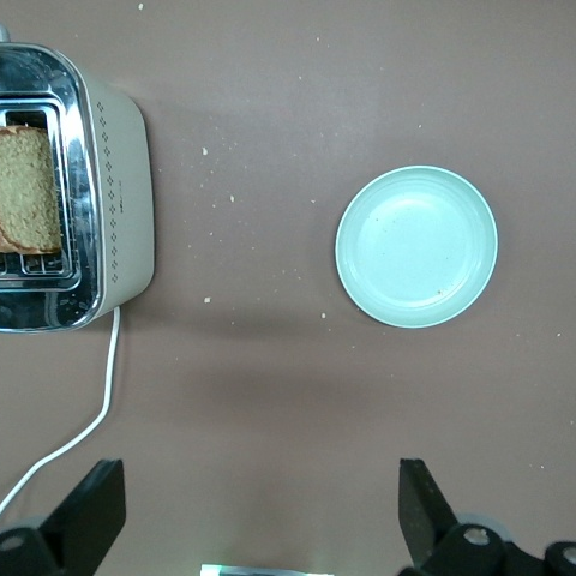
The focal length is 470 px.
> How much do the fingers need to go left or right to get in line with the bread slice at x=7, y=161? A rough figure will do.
0.22 meters left or so.
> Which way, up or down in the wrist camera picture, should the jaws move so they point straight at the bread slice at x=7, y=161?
Up, toward the bread slice at x=7, y=161.
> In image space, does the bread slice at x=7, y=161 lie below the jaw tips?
No.
